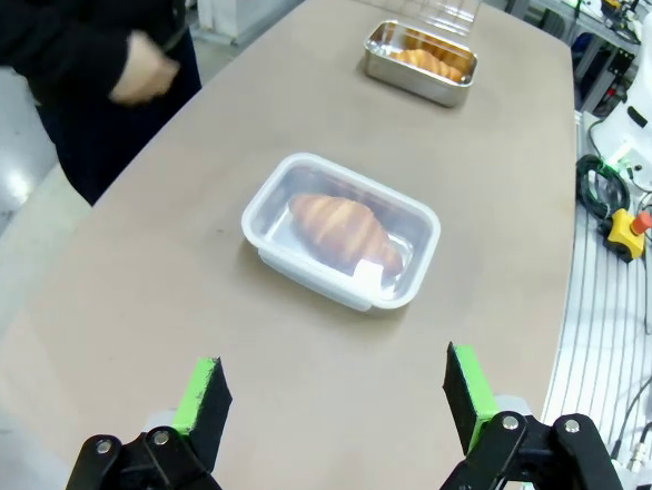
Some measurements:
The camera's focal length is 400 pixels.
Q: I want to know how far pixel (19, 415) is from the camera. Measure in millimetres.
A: I'd estimate 323 mm.
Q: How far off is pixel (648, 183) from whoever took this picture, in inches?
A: Looks like 29.1 in.
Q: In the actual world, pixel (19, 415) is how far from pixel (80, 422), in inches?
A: Roughly 3.4 in in a straight line.
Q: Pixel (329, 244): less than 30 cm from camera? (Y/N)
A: N
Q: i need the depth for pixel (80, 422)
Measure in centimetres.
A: Its depth is about 33.6 cm.
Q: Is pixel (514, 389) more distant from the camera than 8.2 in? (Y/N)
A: Y
